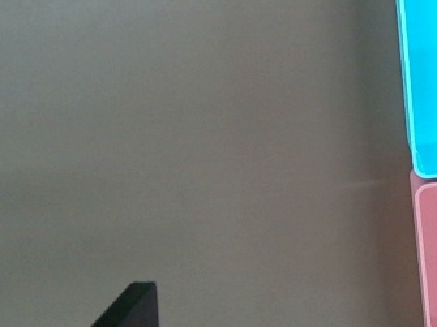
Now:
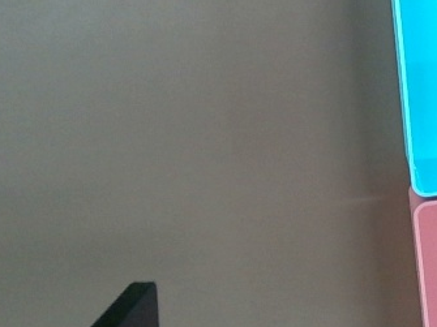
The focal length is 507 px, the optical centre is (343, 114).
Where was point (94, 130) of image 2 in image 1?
[101, 113]
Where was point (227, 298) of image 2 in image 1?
[231, 280]
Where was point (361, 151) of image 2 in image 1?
[364, 136]
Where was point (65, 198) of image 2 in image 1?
[73, 180]
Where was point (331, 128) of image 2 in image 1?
[335, 112]
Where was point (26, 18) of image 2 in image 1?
[35, 2]
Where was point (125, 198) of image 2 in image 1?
[132, 180]
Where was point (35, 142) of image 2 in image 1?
[44, 124]
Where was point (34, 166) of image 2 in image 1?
[42, 147]
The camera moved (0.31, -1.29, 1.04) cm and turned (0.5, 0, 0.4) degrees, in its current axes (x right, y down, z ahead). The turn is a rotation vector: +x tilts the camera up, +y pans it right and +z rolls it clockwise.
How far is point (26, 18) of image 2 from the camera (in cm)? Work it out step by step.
Same point in image 1: (35, 2)
Lens distortion: small
Without the rotation = (35, 2) rotated by (-0.5, 0, -0.4) degrees = (35, 9)
Disparity in x = 35 − 26 = 9 px, too small to triangulate
Depth ≈ 55.8 cm
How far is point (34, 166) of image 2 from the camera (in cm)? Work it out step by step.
Same point in image 1: (42, 147)
Lens distortion: small
Without the rotation = (42, 147) rotated by (-0.5, 0, -0.4) degrees = (42, 154)
Disparity in y = 154 − 166 = -12 px
Pixels from centre = 154 − 114 = 40 px
Depth = (focal length × move down − pixels from centre × move ahead) / disparity = (507 × (-1.29) − 40 × 1.04) / (-12) = (-654.03 − 41.6) / (-12) = -695.63 / (-12) = 58.0 cm
